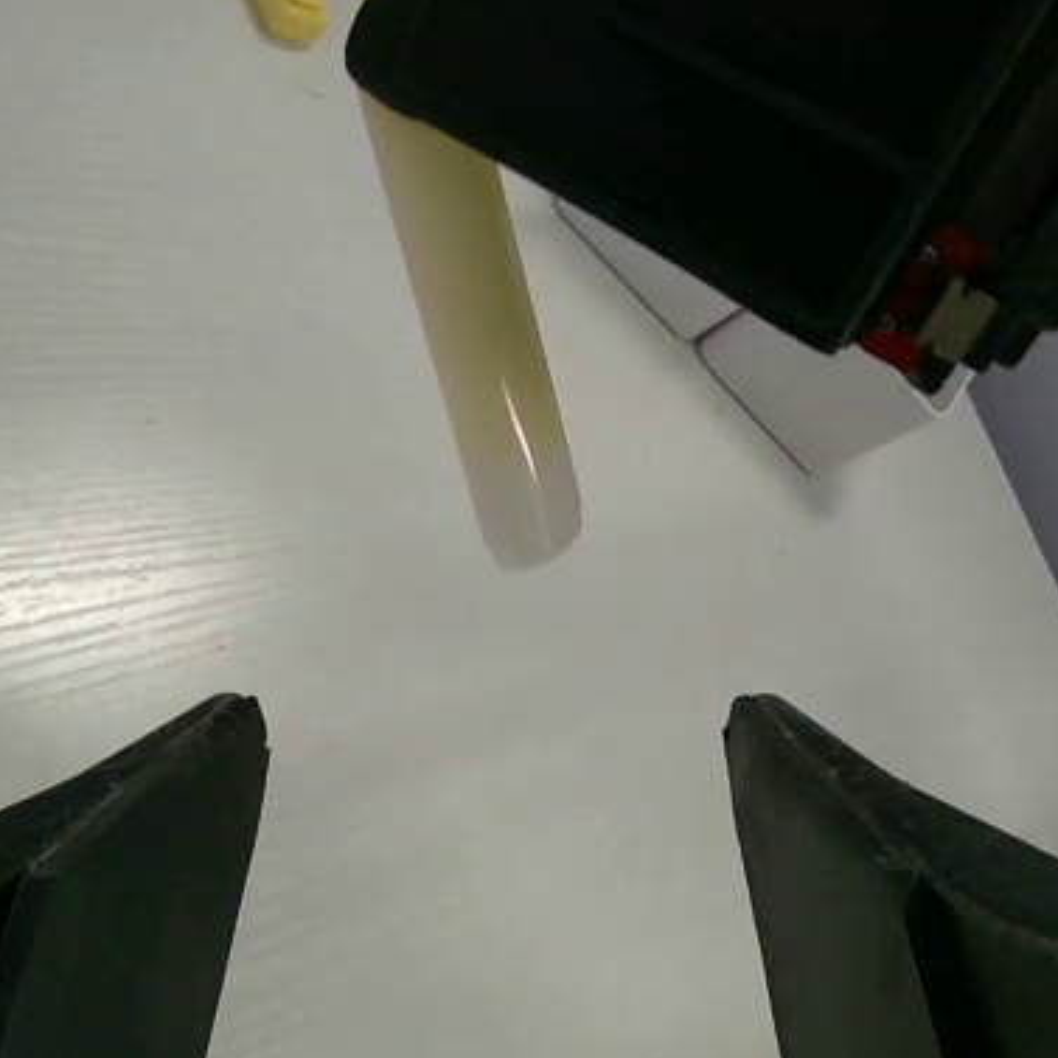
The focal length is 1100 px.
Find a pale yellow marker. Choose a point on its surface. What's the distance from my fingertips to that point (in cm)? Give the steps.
Where the fingertips would meet: at (492, 714), depth ≈ 14.9 cm
Pale yellow marker: at (444, 186), depth ≈ 16.5 cm
Ahead = object depth − fingertip depth = 16.5 − 14.9 = 1.6 cm
Right of the fingertips ≈ -0.8 cm
Down from the fingertips ≈ -7.8 cm
Total distance = √(ahead² + right² + down²) = √(1.6² + (-0.8)² + (-7.8)²) = 8.0 cm
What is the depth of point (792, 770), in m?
0.113
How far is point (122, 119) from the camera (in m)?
0.336
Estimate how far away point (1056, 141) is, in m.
0.132
